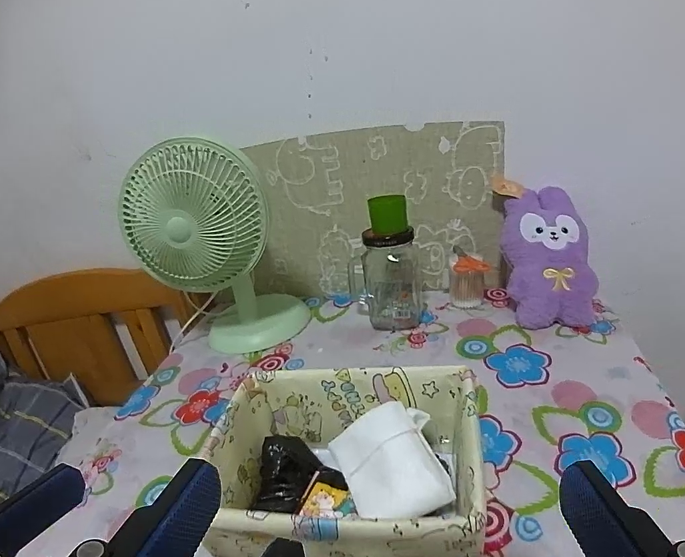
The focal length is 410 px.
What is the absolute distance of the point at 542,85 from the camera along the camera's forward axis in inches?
21.44

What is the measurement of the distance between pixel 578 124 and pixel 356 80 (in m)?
0.36

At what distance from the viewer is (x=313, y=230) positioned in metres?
0.72

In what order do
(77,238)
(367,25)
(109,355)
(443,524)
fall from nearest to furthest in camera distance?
(443,524) < (367,25) < (77,238) < (109,355)

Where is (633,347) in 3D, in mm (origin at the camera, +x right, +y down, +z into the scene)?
(392, 80, 448)

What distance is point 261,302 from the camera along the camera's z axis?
71.2cm

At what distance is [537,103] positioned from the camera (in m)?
0.56

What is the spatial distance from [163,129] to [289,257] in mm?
355

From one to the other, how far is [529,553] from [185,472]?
0.901 feet

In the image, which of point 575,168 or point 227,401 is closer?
point 227,401

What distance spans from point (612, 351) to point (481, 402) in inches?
8.32

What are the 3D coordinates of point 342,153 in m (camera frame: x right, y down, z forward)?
(-0.003, -0.208, 0.658)

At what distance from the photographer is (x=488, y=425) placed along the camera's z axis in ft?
1.24

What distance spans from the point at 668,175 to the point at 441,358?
0.53 metres

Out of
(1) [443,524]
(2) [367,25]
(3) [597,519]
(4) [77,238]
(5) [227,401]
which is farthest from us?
(4) [77,238]

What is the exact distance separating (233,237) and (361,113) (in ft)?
0.97

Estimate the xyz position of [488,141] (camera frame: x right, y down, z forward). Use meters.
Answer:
(0.223, -0.225, 0.600)

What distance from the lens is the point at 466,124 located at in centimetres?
59.9

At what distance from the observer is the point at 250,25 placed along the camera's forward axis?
23.45 inches

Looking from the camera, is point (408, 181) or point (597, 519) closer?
point (597, 519)

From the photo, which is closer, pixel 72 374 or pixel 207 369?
pixel 207 369

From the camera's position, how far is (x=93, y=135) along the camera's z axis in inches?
28.32

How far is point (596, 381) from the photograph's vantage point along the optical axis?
1.326 feet
